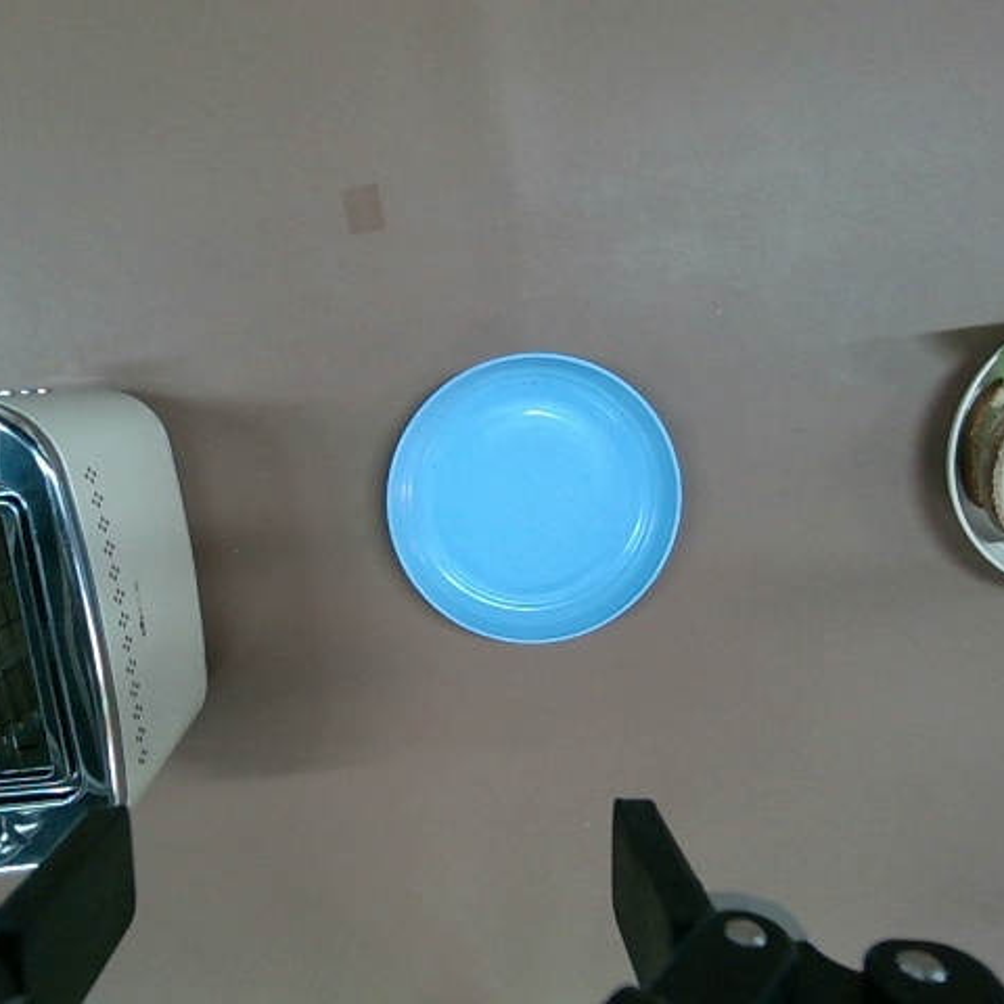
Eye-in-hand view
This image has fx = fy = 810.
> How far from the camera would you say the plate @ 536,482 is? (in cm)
56.1 cm.
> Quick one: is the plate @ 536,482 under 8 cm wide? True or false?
False.
